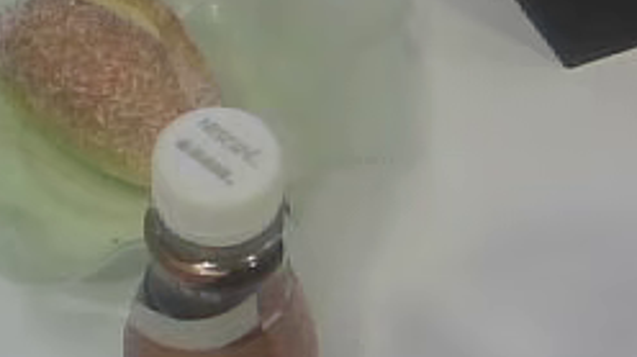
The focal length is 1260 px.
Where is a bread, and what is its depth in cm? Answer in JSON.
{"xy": [91, 55], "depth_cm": 45.6}
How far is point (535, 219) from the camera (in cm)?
48.0
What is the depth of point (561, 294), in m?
0.459
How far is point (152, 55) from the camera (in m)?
0.460
